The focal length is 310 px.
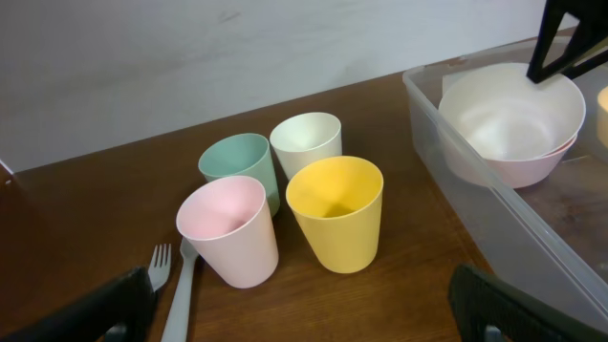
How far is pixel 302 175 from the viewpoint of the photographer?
0.898 feet

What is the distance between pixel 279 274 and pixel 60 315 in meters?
0.243

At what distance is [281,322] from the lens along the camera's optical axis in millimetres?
256

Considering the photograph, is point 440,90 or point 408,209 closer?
point 408,209

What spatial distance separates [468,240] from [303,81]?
43.0 centimetres

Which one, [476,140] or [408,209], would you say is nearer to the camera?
[408,209]

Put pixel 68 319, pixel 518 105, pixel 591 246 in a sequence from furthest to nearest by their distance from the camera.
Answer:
1. pixel 518 105
2. pixel 591 246
3. pixel 68 319

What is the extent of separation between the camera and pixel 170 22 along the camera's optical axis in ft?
1.741

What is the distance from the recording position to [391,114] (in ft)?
1.602

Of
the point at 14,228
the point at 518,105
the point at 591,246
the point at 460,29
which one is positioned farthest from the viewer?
the point at 460,29

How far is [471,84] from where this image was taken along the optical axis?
350 mm

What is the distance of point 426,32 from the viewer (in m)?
0.576

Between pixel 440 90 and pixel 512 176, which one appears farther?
pixel 440 90

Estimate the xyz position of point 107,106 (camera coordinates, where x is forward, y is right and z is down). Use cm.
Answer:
(59.6, -37.9, -12.4)

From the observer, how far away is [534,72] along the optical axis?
0.297 m

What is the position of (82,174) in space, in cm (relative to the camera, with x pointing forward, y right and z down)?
(56.8, -40.8, 0.6)

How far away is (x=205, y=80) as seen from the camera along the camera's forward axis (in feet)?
1.925

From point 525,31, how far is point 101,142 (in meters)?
0.870

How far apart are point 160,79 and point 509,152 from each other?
570 millimetres

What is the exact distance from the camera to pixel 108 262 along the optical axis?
0.363 metres

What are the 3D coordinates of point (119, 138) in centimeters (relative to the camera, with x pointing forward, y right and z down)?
(63.1, -37.8, -6.7)

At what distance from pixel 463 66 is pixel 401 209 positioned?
0.180m

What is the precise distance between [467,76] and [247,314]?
0.339 metres
